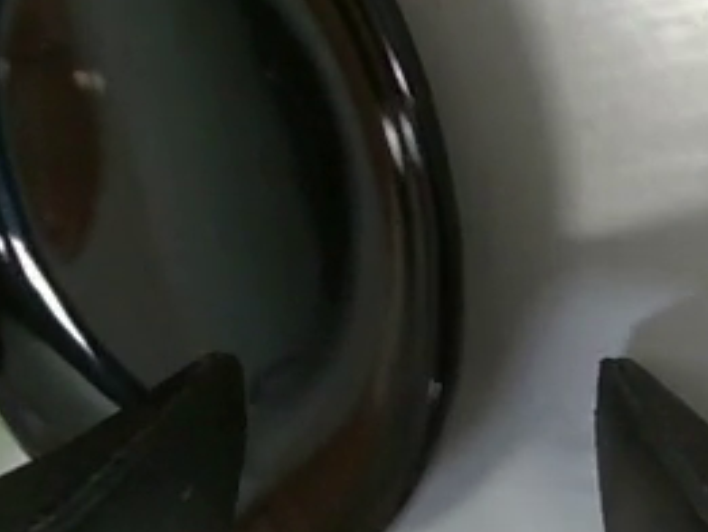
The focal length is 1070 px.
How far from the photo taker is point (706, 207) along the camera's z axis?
0.13 m

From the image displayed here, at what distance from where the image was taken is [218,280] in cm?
18.9

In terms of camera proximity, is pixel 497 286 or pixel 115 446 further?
pixel 497 286

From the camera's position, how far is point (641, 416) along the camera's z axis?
0.11 metres

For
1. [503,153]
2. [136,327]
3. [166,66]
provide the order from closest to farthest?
[503,153] < [166,66] < [136,327]

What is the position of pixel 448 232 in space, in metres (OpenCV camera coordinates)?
(0.013, -0.005, 0.141)

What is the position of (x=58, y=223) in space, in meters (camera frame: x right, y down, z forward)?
(-0.058, -0.008, 0.216)

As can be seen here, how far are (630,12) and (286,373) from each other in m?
0.09

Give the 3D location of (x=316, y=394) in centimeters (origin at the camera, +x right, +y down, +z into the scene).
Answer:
(-0.6, 2.1, 17.5)

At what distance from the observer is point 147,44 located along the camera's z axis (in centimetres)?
18.0

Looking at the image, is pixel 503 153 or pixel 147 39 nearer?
pixel 503 153

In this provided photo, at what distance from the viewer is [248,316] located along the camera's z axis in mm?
186

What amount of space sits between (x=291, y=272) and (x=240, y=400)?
3.2 cm

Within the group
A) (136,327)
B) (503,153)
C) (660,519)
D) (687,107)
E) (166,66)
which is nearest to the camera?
(660,519)

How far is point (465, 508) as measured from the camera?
0.573 feet

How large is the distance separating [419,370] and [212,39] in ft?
0.21

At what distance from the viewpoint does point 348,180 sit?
0.15 meters

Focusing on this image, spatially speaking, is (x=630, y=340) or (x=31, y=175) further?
(x=31, y=175)

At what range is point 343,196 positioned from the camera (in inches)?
6.22

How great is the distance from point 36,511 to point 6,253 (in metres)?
0.14

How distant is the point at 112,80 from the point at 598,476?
10.6 centimetres

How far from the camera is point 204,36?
0.17 metres

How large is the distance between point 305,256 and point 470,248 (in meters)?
0.03
